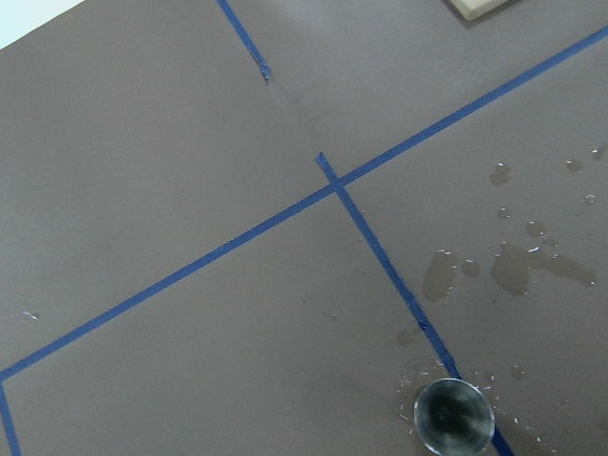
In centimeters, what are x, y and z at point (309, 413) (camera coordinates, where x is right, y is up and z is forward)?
(0.5, -16.4, 43.2)

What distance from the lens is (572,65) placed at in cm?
48.5

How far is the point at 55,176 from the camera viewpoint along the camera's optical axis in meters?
0.552

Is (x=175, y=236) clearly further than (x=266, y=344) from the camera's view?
Yes

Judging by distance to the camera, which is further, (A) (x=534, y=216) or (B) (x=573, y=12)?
(B) (x=573, y=12)

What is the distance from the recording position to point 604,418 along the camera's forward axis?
393 mm

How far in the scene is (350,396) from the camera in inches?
16.93

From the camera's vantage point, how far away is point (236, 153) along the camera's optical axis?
0.520m

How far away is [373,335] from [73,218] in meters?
0.345

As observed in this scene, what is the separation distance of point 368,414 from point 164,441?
0.189 m

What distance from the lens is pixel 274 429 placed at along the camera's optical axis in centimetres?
43.3

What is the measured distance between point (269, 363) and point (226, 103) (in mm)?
284

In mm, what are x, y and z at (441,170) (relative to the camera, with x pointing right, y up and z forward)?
(134, 56, 476)

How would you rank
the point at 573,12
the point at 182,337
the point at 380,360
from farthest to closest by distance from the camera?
the point at 573,12 > the point at 182,337 > the point at 380,360

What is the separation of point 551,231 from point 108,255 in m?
0.435

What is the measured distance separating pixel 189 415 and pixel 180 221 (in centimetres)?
19.0

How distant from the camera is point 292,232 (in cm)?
48.4

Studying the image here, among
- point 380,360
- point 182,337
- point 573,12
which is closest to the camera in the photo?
point 380,360

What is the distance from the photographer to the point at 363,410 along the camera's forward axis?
1.394 ft

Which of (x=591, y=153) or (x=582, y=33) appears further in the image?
(x=582, y=33)

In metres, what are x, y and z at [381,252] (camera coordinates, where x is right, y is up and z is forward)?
(0.073, -0.023, 0.463)

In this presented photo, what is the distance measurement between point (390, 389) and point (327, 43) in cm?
36.8

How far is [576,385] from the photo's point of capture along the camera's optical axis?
40.3 cm
